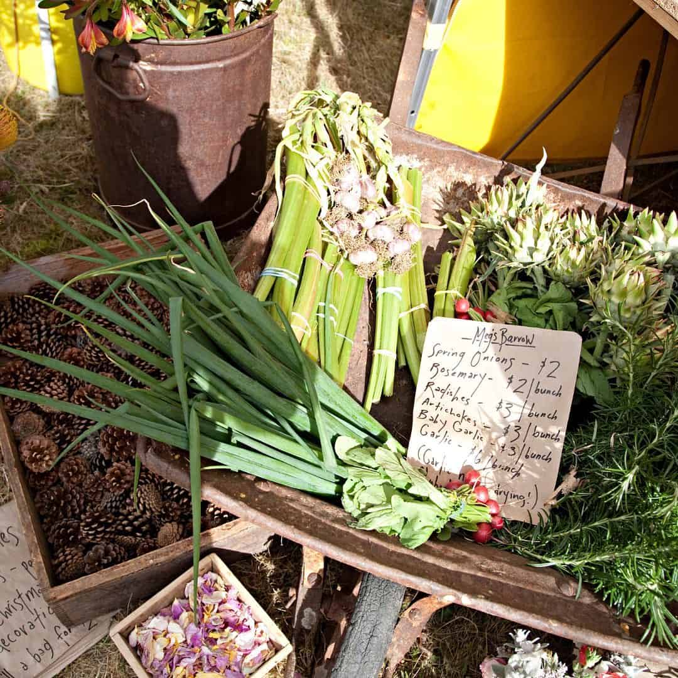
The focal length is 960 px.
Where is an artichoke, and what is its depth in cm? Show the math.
Pixel: (577, 250)
Endpoints: (566, 285), (590, 216)
Size in the image = sqrt((590 - 566)^2 + (285 - 216)^2) = 73 px
Actual size ≈ 9.4 cm
Depth = focal length * actual size / size in the image = 960 * 9.4 / 73 = 123.6 cm
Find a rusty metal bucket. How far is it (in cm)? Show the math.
Pixel: (182, 122)
Endpoints: (156, 226), (196, 41)
Size in the image = sqrt((196 - 156)^2 + (226 - 41)^2) = 189 px
Actual size ≈ 30.0 cm
Depth = focal length * actual size / size in the image = 960 * 30.0 / 189 = 152.4 cm
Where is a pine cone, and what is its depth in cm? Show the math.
Pixel: (94, 397)
Endpoints: (73, 394), (121, 401)
Size in the image = sqrt((121 - 73)^2 + (401 - 394)^2) = 49 px
Actual size ≈ 7.1 cm
Depth = focal length * actual size / size in the image = 960 * 7.1 / 49 = 139.1 cm
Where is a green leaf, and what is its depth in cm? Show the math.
Pixel: (194, 492)
Endpoints: (179, 307), (196, 608)
Size in the image = sqrt((196 - 179)^2 + (608 - 307)^2) = 301 px
Actual size ≈ 30.4 cm
Depth = focal length * actual size / size in the image = 960 * 30.4 / 301 = 97.0 cm
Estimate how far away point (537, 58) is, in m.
1.798
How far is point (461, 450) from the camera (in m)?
1.178
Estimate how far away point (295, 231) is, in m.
1.300
